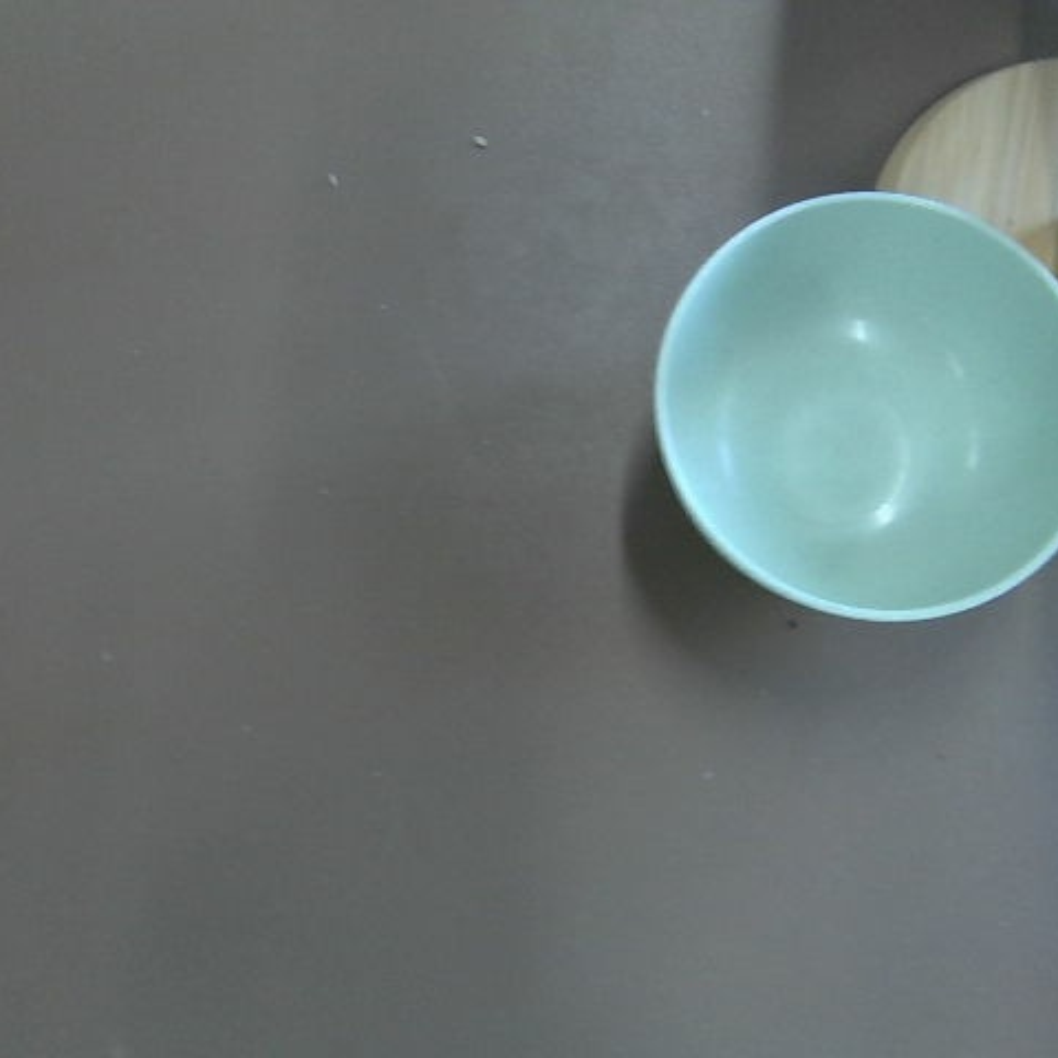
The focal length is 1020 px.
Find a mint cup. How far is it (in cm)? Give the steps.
Pixel: (880, 402)
Opposite edges: (881, 192), (881, 620)
Size in the image = 620 - 192 = 428 px
Physical size ≈ 13.3 cm
Depth = focal length · physical size / size in the image = 1020 · 13.3 / 428 = 31.7 cm
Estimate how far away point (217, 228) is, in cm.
37.8
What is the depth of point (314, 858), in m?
0.336
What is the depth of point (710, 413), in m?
0.337
